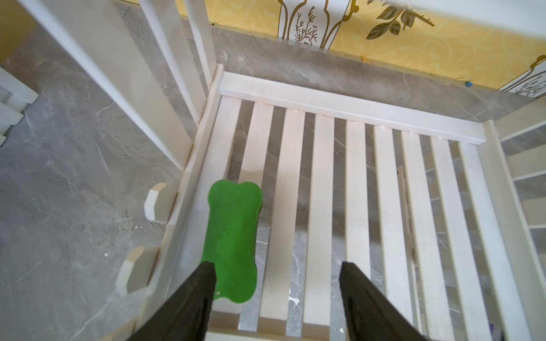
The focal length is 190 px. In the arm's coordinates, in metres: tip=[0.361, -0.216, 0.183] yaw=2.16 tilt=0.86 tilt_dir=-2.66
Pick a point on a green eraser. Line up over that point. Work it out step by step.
Green eraser: pixel (234, 200)
Spot straight below the gripper: (265, 264)
Error right in the picture ≈ -0.025 m
Error up in the picture ≈ 0.041 m
Picture right, in the arm's axes = (cos(yaw), sin(yaw)) = (cos(2.16), sin(2.16)) = (-0.556, 0.831)
Picture up, in the arm's axes = (-sin(yaw), cos(yaw)) = (-0.831, -0.556)
Move = error right × picture right + error up × picture up = -0.025 × (-0.556, 0.831) + 0.041 × (-0.831, -0.556) = (-0.020, -0.044) m
Target = tip + move = (0.361, -0.216) + (-0.020, -0.044) = (0.341, -0.260) m
Length of the move = √((-0.020)² + (-0.044)²) = 0.048 m
Lined up already (within 0.02 m)? 0.048 ≥ 0.02, so no
